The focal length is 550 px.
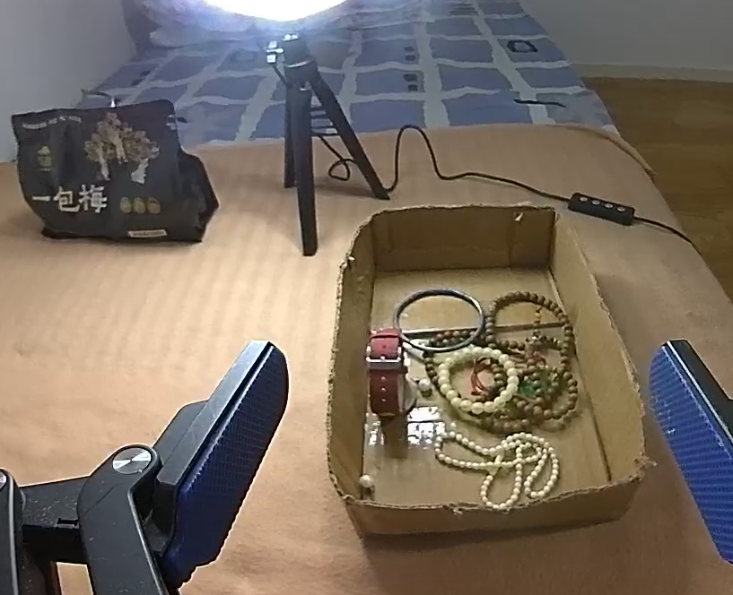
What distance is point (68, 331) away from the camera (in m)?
0.47

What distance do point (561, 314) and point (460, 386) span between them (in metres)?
0.10

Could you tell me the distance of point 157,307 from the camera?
48.7cm

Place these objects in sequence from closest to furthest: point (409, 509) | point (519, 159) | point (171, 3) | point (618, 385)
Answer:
1. point (409, 509)
2. point (618, 385)
3. point (519, 159)
4. point (171, 3)

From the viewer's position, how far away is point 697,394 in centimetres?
8.9

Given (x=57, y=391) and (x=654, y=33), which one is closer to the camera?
(x=57, y=391)

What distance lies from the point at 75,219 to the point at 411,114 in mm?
491

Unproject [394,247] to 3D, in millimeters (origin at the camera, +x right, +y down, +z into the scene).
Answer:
(24, -43, 473)

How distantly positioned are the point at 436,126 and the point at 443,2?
2.728 ft

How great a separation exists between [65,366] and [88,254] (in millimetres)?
162

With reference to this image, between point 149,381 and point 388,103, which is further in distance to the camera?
point 388,103

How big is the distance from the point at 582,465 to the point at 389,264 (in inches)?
9.47

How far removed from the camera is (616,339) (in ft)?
1.05

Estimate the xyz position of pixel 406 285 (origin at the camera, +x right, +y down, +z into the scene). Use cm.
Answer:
(3.4, -1.0, 47.0)

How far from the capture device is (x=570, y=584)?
0.895ft

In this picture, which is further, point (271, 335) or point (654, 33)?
point (654, 33)

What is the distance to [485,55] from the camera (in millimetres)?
978

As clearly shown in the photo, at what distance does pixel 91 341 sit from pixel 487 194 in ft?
1.41

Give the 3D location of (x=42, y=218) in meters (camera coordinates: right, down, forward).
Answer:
(-0.390, -0.074, 0.572)

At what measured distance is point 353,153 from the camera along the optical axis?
0.56 m

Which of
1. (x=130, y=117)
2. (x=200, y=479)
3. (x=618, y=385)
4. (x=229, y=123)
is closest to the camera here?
(x=200, y=479)

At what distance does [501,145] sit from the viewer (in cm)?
65.9

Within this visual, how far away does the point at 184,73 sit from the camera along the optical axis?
3.354 ft
